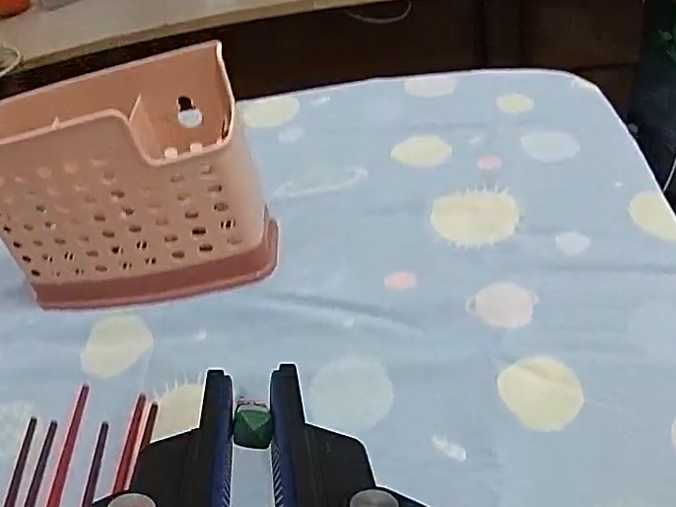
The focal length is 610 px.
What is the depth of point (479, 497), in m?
0.258
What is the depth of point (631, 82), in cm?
84.1
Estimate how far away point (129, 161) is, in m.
0.349
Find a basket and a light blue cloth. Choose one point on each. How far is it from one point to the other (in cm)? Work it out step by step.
Basket: at (120, 187), depth ~ 36.3 cm
Light blue cloth: at (487, 299), depth ~ 34.5 cm
Offset in the image plane ~ 22.9 cm
Depth offset = 36.3 - 34.5 = 1.8 cm
Straight-line distance = sqrt(offset in the image plane**2 + depth offset**2) = sqrt(22.9**2 + 1.8**2) = 23.0 cm
